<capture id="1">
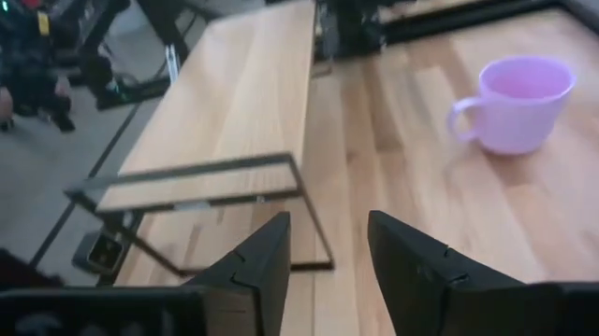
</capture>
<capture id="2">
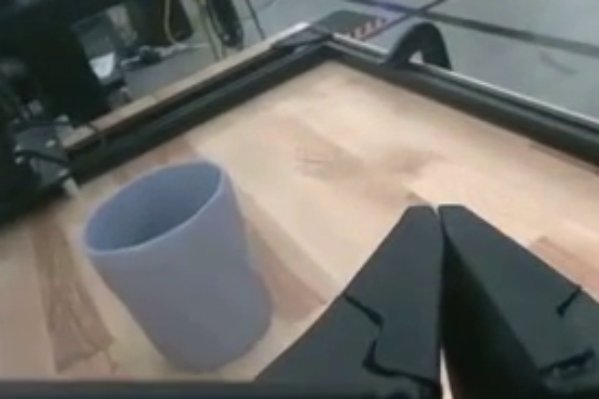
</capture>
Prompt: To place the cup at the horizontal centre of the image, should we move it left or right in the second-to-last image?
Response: left

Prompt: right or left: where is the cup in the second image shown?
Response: left

